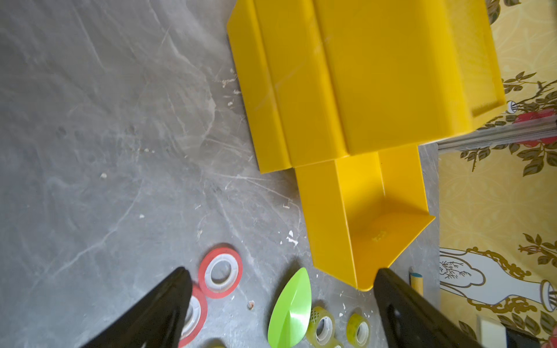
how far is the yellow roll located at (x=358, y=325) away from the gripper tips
35 centimeters
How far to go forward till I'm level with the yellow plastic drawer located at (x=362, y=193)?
18 centimeters
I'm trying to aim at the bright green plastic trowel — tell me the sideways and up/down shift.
right by 1 centimeter / down by 22 centimeters
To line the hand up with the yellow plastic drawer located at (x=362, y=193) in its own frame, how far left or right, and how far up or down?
right by 12 centimeters, down by 7 centimeters
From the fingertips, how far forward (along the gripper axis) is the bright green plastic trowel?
9 centimeters
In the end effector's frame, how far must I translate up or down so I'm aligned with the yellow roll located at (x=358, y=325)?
down by 30 centimeters
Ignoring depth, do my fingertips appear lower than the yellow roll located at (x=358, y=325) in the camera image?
no
